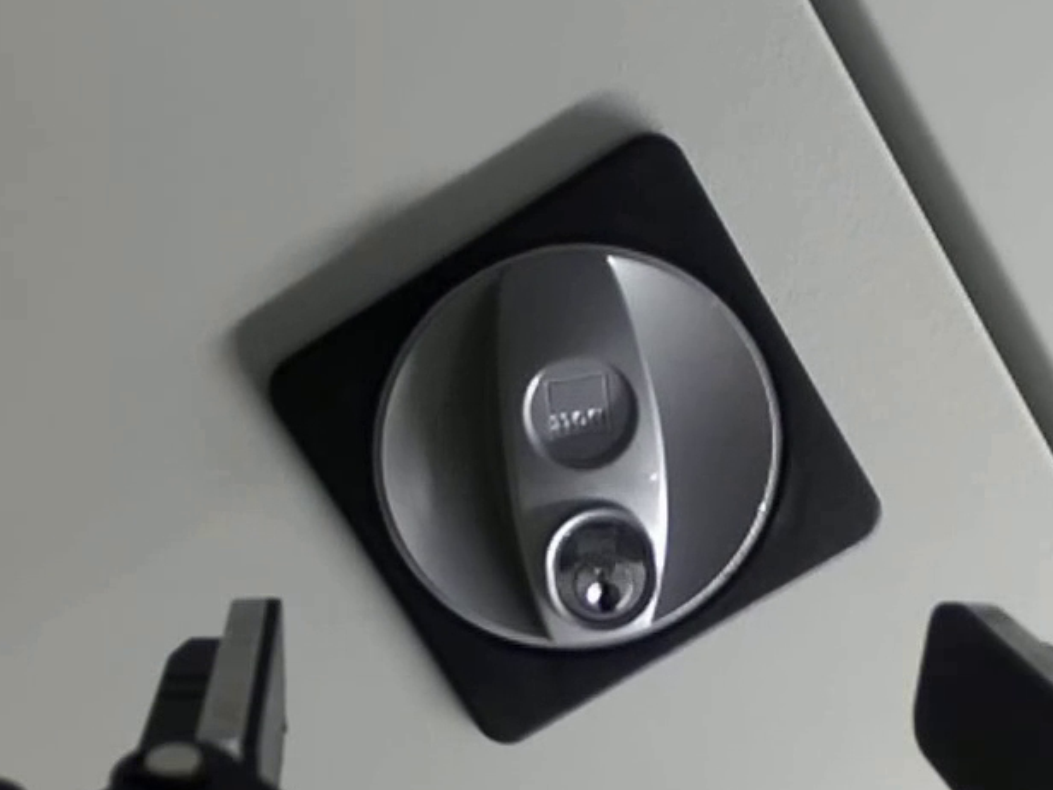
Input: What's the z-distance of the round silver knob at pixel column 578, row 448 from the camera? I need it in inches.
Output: It's 8.1 inches away.
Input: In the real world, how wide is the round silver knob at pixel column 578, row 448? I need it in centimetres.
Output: About 7.4 centimetres, judging by the image.
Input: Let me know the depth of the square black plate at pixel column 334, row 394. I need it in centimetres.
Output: The camera is 21.6 centimetres from the square black plate at pixel column 334, row 394.
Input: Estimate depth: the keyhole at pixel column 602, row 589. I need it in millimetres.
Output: Depth: 210 millimetres.
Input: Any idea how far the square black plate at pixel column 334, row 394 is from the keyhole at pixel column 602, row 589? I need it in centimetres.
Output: The distance is about 6.0 centimetres.
